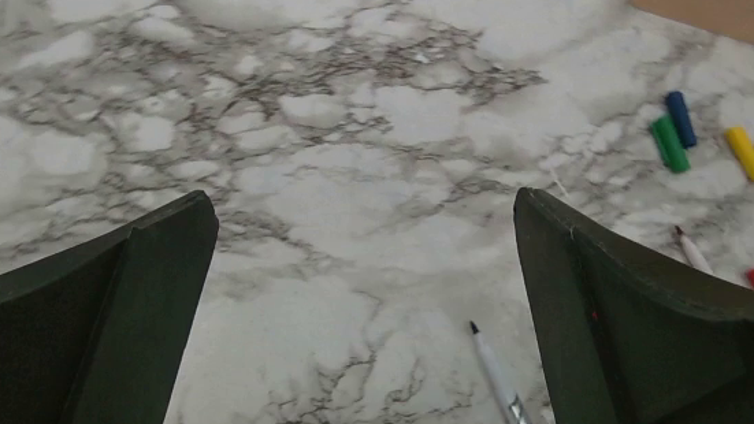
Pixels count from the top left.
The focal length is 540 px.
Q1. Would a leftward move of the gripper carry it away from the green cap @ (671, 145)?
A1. Yep

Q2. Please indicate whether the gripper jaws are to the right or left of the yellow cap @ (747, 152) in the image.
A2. left

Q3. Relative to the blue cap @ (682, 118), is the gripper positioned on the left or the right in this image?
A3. left

